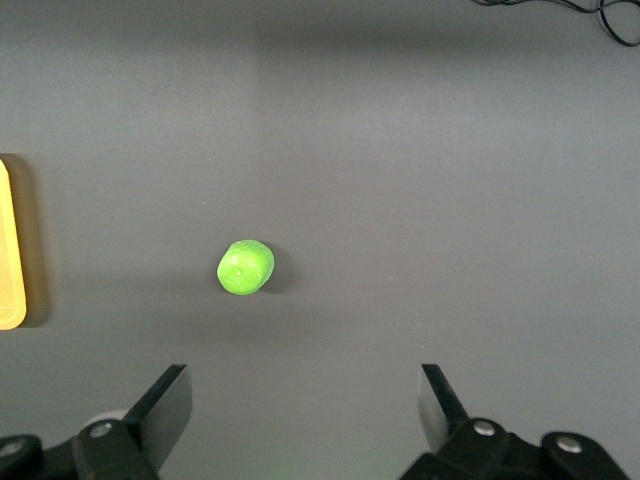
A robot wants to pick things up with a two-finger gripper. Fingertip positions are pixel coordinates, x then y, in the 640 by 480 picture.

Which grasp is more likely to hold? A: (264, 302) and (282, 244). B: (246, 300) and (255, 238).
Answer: B

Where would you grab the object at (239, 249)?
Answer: [[221, 246], [270, 287]]

